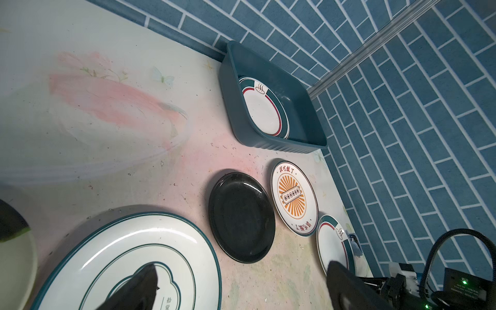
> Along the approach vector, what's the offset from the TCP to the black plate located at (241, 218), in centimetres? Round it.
19
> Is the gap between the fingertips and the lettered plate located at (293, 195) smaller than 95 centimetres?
yes
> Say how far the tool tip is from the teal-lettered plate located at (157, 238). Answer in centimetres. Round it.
17
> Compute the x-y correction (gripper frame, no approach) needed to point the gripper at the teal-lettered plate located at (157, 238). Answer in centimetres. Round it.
left: 11; down: 9
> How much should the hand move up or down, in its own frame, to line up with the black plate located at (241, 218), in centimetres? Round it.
down: 13
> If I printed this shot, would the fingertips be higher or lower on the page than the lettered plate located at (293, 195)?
lower
